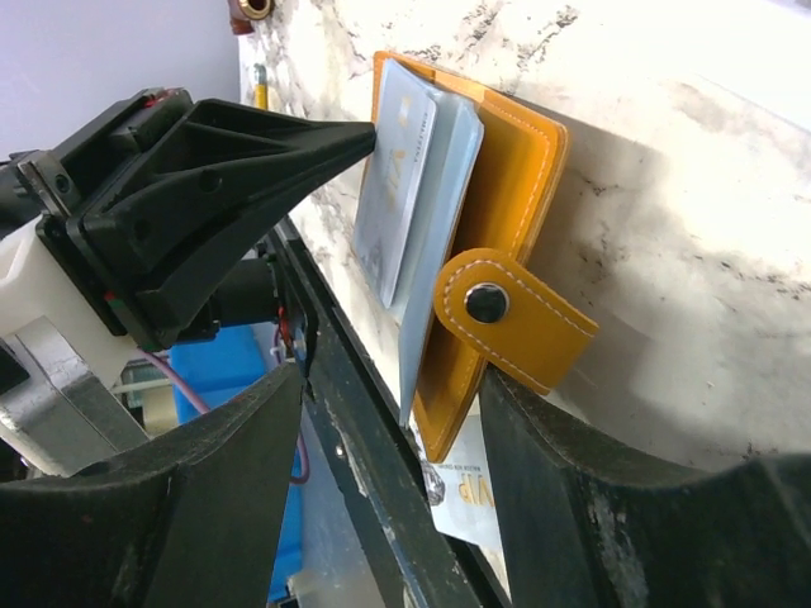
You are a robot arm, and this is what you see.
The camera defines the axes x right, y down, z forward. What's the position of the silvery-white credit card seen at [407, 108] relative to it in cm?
[-0.1, -7.3, 18.3]
